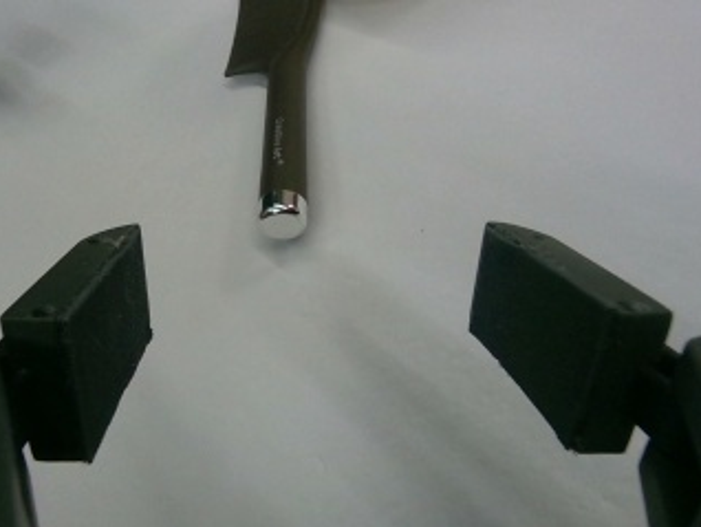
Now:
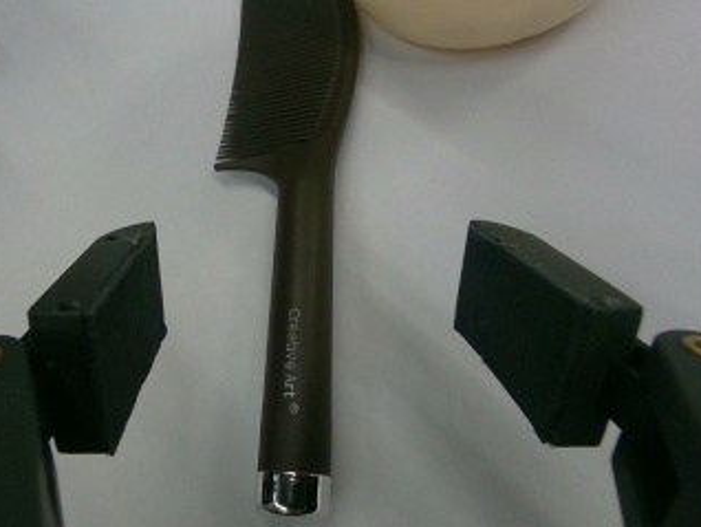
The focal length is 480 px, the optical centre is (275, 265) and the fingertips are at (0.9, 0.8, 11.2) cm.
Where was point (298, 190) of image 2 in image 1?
[281, 71]
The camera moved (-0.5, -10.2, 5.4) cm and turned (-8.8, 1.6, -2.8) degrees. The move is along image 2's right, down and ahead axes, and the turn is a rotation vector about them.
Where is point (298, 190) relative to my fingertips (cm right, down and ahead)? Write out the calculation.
Same point in image 1: (281, 71)
Lens distortion: small
Corrected for the turn = (281, 71) rotated by (8.8, -1.6, 2.8) degrees = (280, -21)
Parallax in y = -21 - 190 = -211 px
Pixels from centre = -21 - 265 = -286 px
Depth = (focal length · move down - pixels from centre · move ahead) / parallax = (480 · (-10.2) - (-286) · 5.4) / (-211) = (-4896 - (-1544.4)) / (-211) = -3351.6 / (-211) = 15.9 cm
Right of the camera = (x - centre x) · depth / focal length = (298 - 275) · 15.9 / 480 = 0.8 cm
Down from the camera = (y - centre y) · depth / focal length = (190 - 265) · 15.9 / 480 = -2.5 cm
Offset = (right, down, depth) - fingertips = (0.8, -2.5, 15.9) - (0.9, 0.8, 11.2) = (-0.1, -3.3, 4.7) cm
Is that point where the fingertips would close? no
